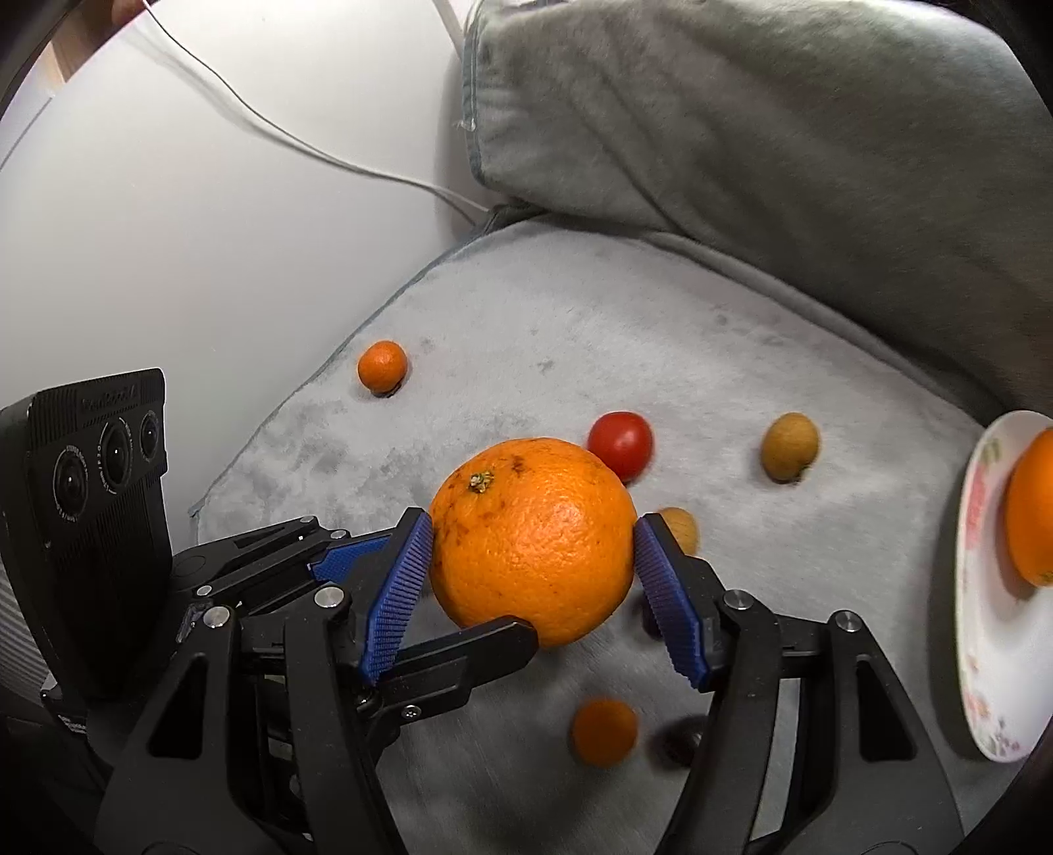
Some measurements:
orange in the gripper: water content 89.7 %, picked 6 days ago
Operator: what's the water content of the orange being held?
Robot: its water content is 89.7 %.
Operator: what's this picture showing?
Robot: a black gripper with blue pads is holding an orange above a grey cloth dotted with small fruits.
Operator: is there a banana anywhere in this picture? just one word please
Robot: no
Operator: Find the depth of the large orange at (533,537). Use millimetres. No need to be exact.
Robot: about 103 mm
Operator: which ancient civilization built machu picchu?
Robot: machu picchu was built by the inca.
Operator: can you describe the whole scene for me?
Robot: a black gripper holds an orange over a soft grey cloth with several small round fruits scattered on it, including a red one and some brownish ones. on the right there's a white plate with a floral rim and another orange fruit on it. a smooth white surface with a thin white cable fills the upper left.
